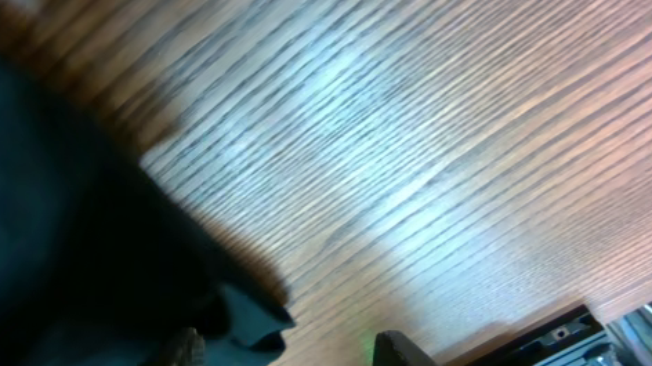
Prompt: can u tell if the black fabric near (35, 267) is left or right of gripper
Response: Left

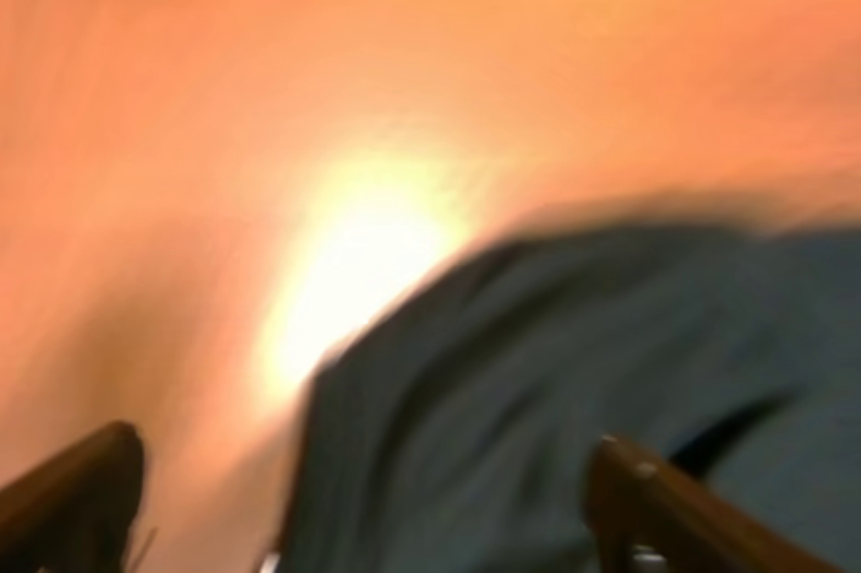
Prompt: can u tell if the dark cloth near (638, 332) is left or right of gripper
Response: Right

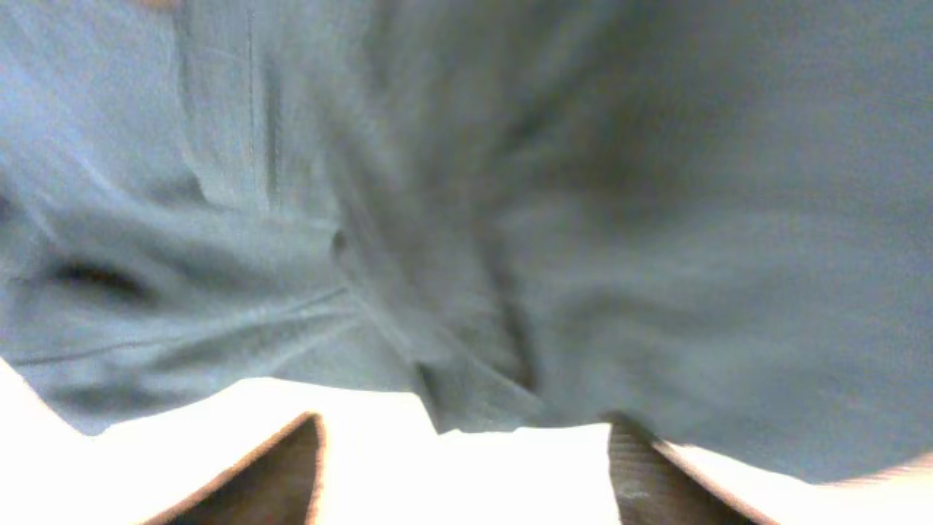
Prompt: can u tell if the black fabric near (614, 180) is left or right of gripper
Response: Right

